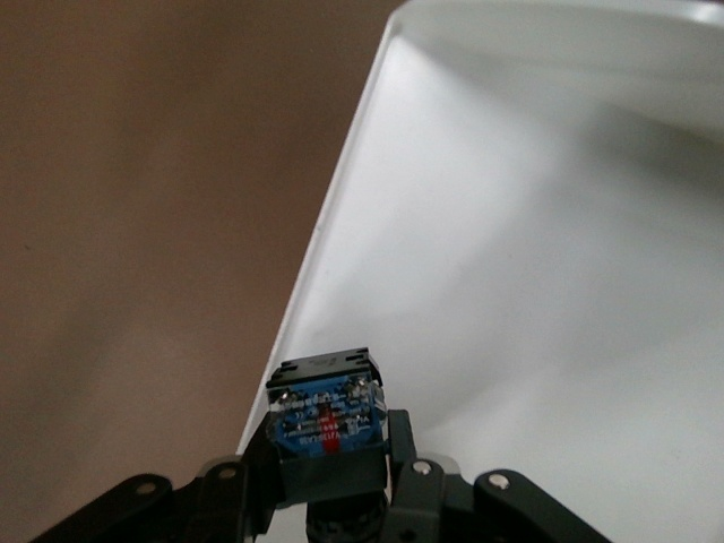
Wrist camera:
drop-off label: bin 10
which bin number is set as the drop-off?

The drop-off is set to bin 10.

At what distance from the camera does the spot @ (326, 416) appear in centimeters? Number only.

13.5

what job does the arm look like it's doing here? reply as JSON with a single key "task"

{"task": "moving a small electronic-looking part at a white bin"}

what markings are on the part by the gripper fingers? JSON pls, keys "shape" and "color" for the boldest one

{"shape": "cross", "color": "red"}

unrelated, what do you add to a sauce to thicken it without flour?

a cornstarch slurry

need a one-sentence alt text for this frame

A black gripper with a small blue and black part in front of a white container over a brown surface.

